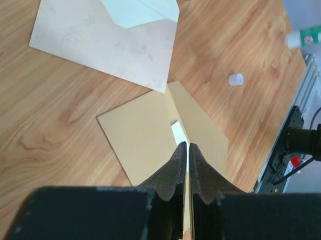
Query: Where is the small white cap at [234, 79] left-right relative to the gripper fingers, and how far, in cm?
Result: Right: 8 cm
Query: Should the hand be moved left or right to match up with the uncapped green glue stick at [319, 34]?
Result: Right
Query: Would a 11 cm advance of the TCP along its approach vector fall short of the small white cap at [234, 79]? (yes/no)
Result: Yes
